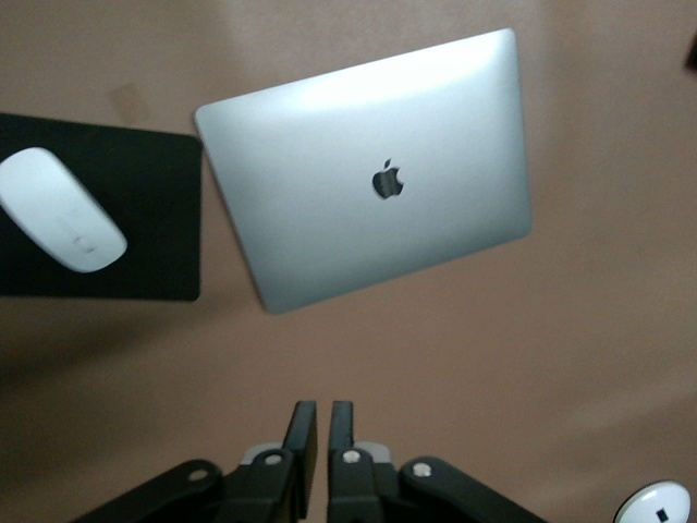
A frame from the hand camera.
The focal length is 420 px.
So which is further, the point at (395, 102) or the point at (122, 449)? the point at (122, 449)
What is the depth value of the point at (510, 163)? 44cm
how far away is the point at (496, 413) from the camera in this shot 56cm
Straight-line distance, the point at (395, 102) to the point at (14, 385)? 46cm
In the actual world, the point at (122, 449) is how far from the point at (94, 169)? 31cm
